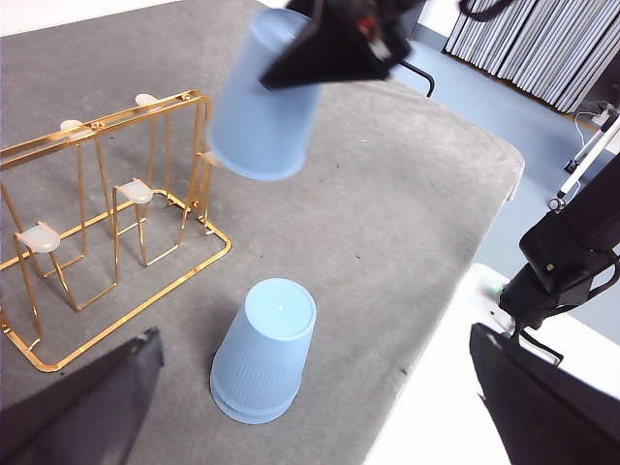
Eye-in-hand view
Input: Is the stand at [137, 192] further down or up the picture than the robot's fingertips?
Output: up
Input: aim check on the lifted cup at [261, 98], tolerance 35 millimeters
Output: no
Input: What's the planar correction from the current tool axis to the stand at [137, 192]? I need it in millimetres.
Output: left by 147, then down by 23
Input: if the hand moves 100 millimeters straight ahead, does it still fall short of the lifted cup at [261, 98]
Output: yes
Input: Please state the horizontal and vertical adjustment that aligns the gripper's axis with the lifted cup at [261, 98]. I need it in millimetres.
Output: left by 40, then up by 51
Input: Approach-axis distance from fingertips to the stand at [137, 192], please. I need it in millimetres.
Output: 241
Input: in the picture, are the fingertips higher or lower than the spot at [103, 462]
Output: higher
